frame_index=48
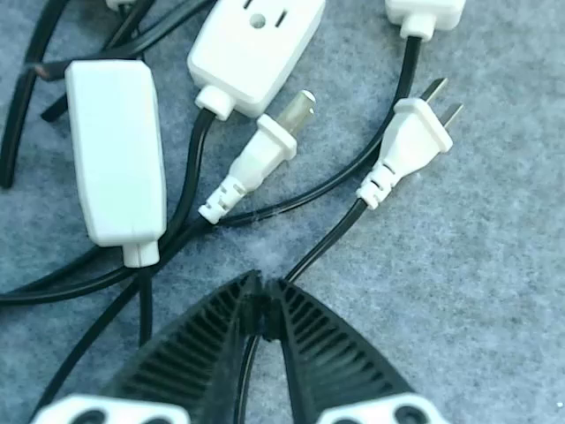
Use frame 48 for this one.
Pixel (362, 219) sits 14.5 centimeters from the camera.
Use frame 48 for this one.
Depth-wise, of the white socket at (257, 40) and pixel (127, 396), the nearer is pixel (127, 396).
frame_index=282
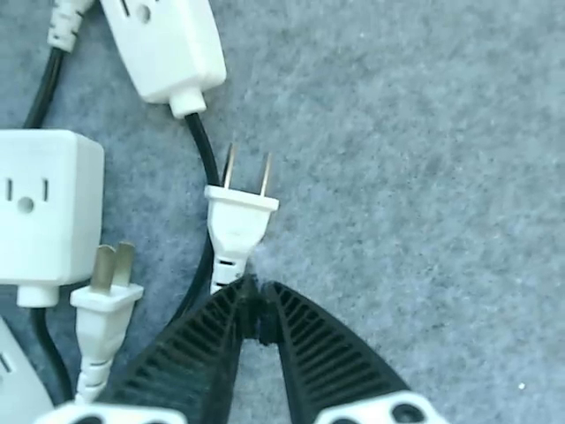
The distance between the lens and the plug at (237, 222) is 12.8 centimeters.
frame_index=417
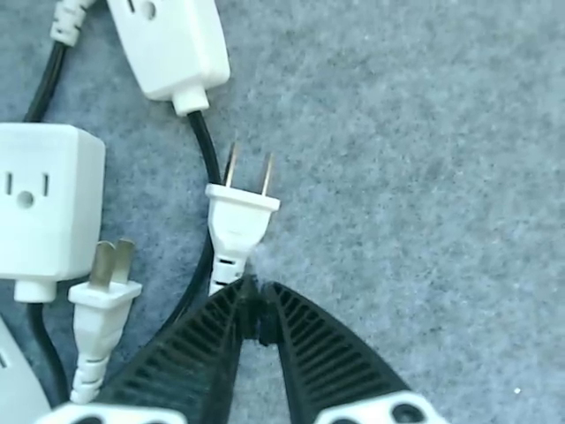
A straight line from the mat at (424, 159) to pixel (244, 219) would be 6.7 centimeters long.
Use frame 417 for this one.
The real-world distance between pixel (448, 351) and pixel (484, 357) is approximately 1.2 centimeters.
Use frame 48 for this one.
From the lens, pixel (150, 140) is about 11.2 centimeters away.
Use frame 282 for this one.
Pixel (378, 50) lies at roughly 14.5 centimeters from the camera.
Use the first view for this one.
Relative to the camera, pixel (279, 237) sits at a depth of 14.0 centimeters.
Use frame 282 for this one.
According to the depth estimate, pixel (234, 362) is 10.3 centimeters from the camera.
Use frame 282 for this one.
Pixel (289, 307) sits 11.3 centimeters from the camera.
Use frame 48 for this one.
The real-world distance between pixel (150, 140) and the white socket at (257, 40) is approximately 4.7 centimeters.
